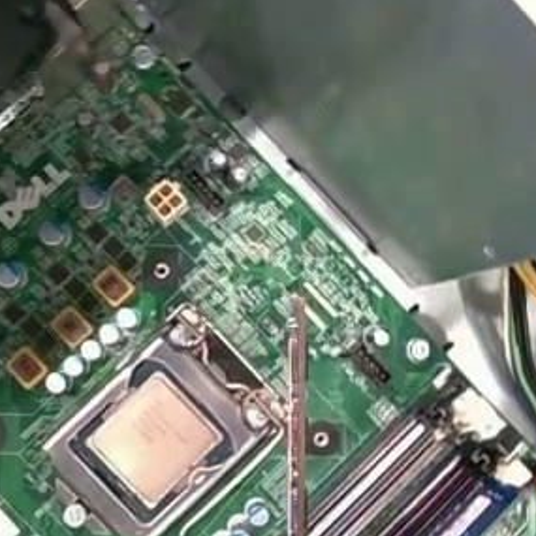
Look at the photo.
The processor socket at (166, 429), compared to the green motherboard at (40, 307), appears on the right side in the image.
Considering only the image's vertical axis, the way the processor socket lies from the green motherboard at (40, 307) is down.
